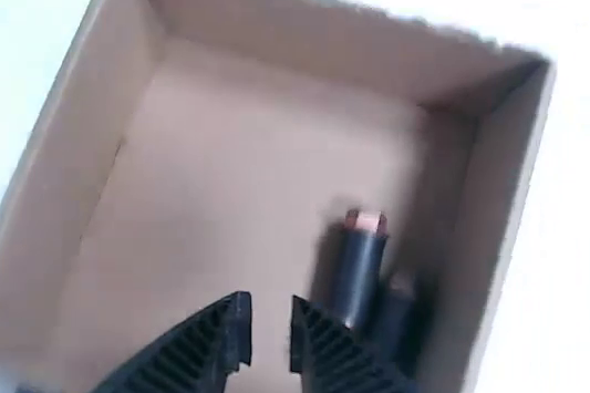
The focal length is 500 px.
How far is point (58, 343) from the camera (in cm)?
20.6
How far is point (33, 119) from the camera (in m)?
0.22
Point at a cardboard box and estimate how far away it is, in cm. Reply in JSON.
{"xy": [226, 107], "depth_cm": 22.0}
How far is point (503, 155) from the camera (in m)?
0.18
